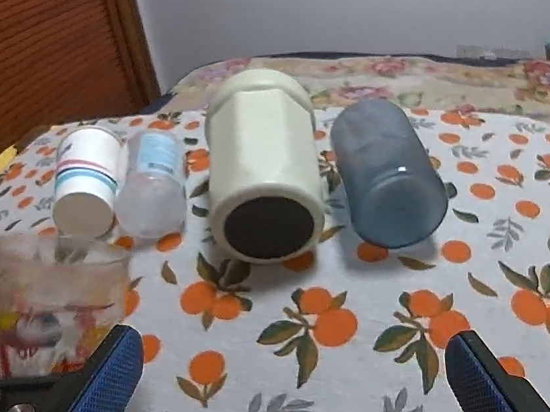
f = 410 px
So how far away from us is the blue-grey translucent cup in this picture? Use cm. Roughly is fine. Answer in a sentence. The depth is 23 centimeters.
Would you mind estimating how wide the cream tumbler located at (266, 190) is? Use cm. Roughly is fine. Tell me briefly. Somewhere near 7 centimeters.
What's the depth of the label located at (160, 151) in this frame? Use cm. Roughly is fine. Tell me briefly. Maybe 30 centimeters.
